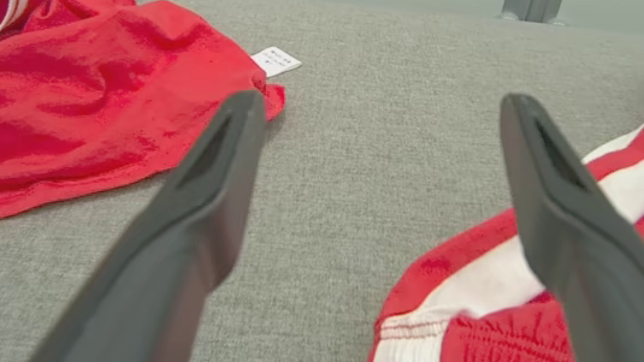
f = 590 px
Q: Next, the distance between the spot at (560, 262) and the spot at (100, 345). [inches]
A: 2.2 inches
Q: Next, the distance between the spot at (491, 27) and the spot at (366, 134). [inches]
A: 7.2 inches
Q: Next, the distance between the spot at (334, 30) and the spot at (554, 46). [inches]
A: 6.2 inches
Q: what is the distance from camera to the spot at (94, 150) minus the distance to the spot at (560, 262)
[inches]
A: 7.3 inches
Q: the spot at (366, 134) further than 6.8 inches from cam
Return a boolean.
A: True
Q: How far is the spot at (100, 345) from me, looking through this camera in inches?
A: 2.6 inches
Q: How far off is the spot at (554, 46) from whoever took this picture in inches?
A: 15.6 inches
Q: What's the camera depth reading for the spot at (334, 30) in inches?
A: 15.4 inches
